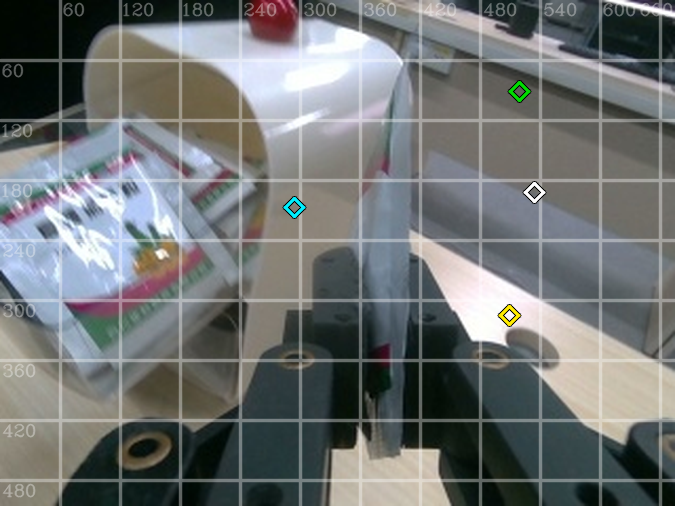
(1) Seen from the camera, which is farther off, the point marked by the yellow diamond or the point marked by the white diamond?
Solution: the point marked by the white diamond
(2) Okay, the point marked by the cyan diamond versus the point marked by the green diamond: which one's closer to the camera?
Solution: the point marked by the cyan diamond
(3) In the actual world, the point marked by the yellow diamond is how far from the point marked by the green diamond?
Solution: 119.3 cm
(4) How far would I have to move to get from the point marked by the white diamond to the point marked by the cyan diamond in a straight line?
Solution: 148.9 cm
